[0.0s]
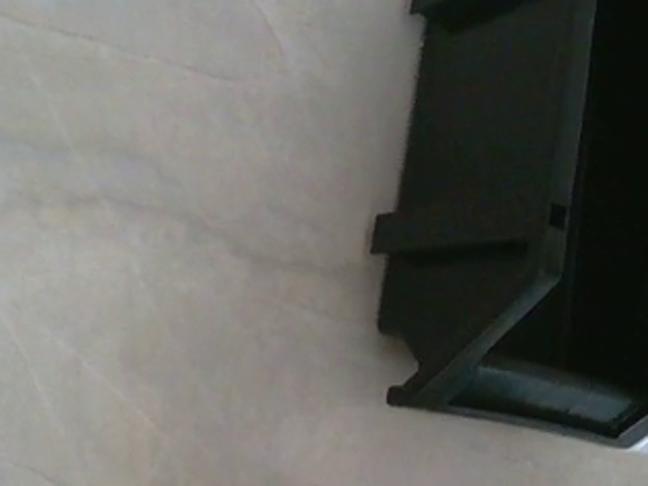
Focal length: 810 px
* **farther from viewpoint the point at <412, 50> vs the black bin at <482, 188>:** The point at <412, 50>
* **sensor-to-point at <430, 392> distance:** 24.2cm
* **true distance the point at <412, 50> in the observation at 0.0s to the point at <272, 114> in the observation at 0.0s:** 6.9cm
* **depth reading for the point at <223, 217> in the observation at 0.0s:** 24.8cm
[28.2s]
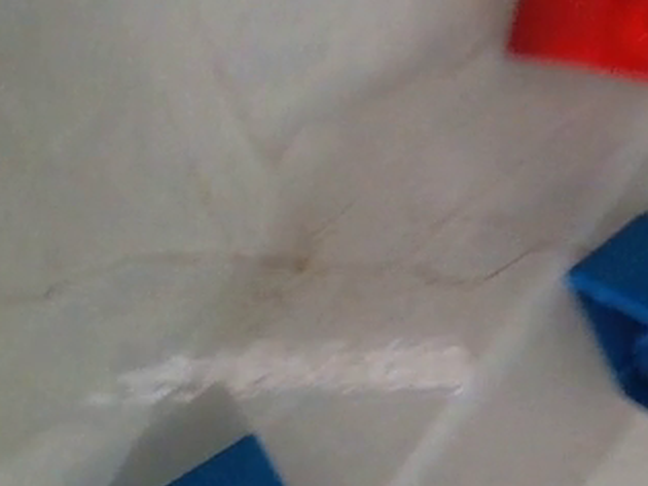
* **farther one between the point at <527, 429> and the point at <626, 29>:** The point at <527, 429>
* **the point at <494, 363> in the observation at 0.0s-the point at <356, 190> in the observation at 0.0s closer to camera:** The point at <494, 363> in the observation at 0.0s
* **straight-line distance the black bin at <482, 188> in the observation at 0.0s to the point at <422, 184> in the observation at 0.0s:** 3.4cm
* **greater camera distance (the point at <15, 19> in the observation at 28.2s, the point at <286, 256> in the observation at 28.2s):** The point at <286, 256> in the observation at 28.2s
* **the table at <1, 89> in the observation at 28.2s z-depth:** 9.8cm
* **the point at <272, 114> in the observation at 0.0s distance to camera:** 26.2cm
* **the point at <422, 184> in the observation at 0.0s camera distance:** 27.9cm
